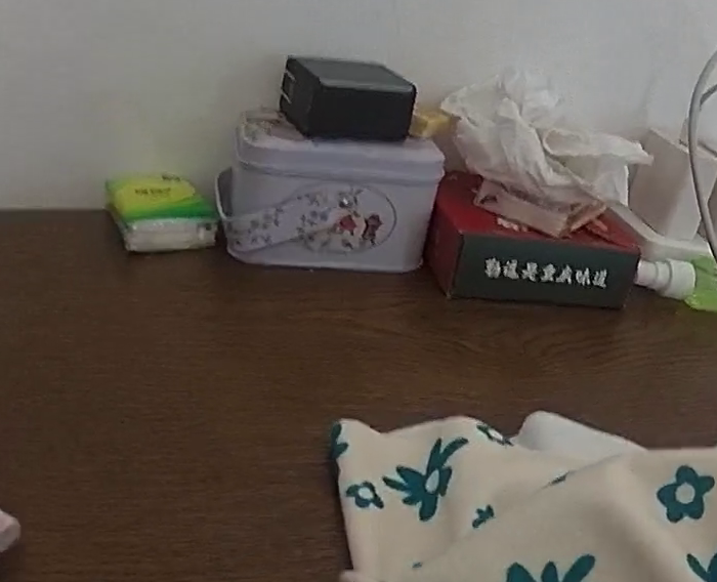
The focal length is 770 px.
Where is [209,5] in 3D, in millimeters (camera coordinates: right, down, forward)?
(-85, -155, 393)

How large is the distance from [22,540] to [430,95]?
1.069ft

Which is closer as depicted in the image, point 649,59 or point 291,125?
point 291,125

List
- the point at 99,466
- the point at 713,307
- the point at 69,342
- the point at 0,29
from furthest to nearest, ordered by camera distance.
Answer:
the point at 713,307 → the point at 0,29 → the point at 69,342 → the point at 99,466

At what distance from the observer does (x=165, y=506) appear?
0.227 meters

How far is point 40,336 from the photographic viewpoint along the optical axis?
0.304 meters

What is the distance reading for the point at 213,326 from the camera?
12.90 inches

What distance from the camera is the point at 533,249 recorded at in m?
0.377

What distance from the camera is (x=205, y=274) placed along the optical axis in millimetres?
369

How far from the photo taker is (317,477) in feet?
0.814

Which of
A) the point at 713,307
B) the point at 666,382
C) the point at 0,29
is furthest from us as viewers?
the point at 713,307

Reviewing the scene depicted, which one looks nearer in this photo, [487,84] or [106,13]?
[106,13]

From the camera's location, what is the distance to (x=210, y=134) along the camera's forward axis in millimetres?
426

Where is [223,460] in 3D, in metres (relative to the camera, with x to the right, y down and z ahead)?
(-0.046, 0.055, 0.250)

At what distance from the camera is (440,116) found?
419mm

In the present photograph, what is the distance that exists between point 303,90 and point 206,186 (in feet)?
0.299

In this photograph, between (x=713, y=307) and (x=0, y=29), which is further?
(x=713, y=307)

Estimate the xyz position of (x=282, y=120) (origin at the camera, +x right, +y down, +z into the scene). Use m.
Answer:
(-0.042, -0.090, 0.397)

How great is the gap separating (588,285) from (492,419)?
131 mm

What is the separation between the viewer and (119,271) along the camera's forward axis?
1.185 feet

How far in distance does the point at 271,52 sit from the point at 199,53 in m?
0.040

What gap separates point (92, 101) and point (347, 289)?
0.601 ft
